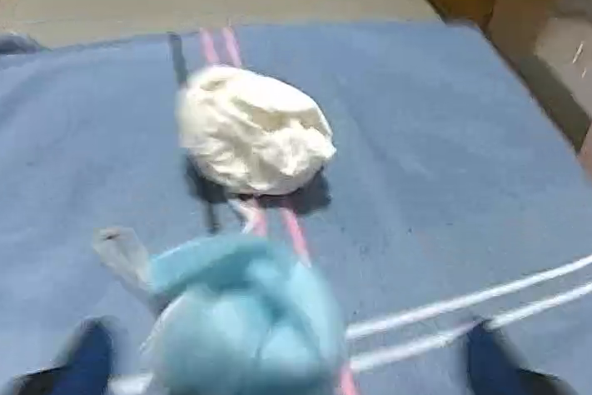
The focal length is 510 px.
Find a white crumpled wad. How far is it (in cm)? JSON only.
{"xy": [253, 142], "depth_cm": 21.4}
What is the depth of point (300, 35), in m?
0.33
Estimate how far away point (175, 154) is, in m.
0.25
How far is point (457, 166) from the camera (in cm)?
26.0
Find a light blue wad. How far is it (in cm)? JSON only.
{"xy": [245, 334], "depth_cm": 12.2}
